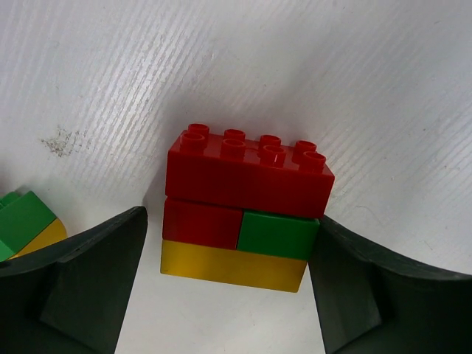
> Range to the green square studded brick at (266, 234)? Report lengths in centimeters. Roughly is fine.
The green square studded brick at (266, 234) sits about 12 cm away.
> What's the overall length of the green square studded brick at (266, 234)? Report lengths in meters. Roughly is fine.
Probably 0.03 m.
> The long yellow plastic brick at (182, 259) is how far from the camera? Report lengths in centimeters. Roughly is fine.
Approximately 13 cm.
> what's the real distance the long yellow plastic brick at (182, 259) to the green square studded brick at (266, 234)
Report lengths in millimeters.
Straight line: 40 mm.
